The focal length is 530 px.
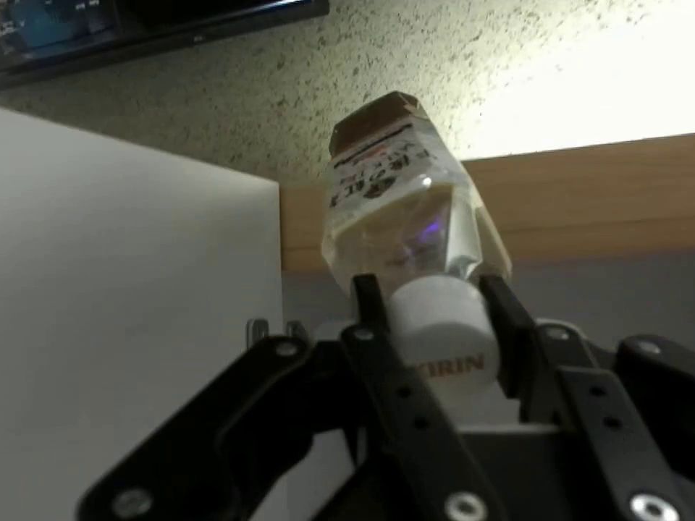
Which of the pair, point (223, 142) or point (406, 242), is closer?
point (406, 242)

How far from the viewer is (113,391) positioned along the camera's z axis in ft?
0.787

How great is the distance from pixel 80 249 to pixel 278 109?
59.2 centimetres

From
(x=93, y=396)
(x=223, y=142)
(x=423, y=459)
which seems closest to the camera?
(x=423, y=459)

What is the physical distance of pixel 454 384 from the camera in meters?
0.150

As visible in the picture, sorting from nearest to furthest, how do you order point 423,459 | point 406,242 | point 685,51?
point 423,459
point 406,242
point 685,51

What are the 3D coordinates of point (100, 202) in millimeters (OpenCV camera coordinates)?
(-115, -27, 244)

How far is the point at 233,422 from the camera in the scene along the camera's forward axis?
0.312 feet

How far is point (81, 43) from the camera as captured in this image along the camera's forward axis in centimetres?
72.4

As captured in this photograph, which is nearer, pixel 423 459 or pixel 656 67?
pixel 423 459

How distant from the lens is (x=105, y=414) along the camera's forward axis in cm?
23.5

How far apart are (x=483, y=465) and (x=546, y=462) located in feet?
0.035

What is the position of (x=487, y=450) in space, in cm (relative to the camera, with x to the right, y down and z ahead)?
(2.4, 3.3, 9.3)

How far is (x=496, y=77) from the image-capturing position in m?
0.705

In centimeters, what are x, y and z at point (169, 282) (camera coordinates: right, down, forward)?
(-9.4, 1.2, 28.0)

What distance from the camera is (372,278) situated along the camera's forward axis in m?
0.165

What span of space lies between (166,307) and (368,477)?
0.698ft

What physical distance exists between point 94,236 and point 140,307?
4.1 centimetres

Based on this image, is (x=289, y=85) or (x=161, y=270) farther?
(x=289, y=85)

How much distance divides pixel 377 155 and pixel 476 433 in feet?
0.446

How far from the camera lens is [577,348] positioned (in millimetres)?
124

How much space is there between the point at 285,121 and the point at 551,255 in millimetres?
543

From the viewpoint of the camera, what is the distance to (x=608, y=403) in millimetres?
96
